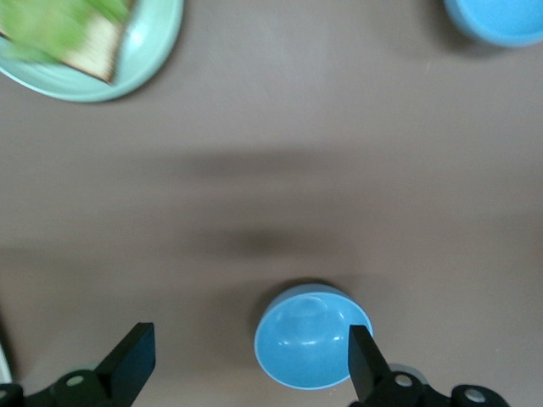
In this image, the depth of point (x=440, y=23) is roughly 32.7 cm.
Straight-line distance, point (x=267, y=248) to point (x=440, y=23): 29.8 cm.
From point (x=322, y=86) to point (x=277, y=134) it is 6.7 cm.
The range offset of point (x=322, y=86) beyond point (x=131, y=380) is 21.3 cm.
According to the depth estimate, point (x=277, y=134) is 35.1 cm from the camera.
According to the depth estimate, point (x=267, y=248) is 38.9 cm from the camera.
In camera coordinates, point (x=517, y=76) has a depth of 34.7 cm.
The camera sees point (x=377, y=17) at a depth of 32.2 cm.
